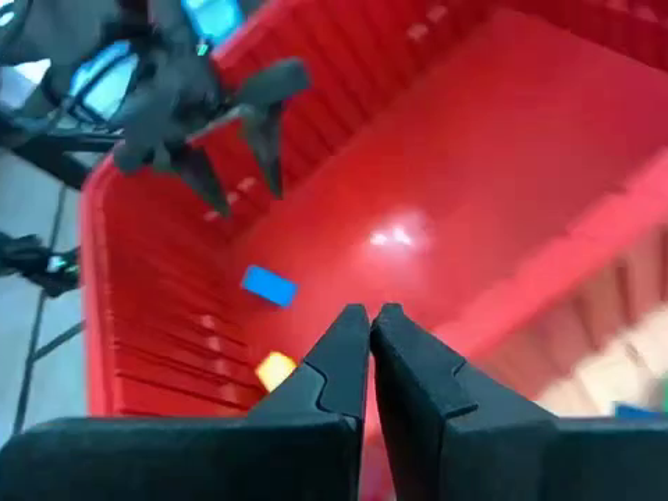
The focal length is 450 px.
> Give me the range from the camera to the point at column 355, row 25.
Roughly 51.5 centimetres
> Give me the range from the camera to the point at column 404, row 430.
Roughly 7.5 centimetres
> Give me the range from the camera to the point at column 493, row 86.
Roughly 52.3 centimetres
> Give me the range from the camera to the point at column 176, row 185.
Roughly 55.8 centimetres
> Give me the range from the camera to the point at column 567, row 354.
Roughly 32.3 centimetres
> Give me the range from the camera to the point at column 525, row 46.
Roughly 52.6 centimetres
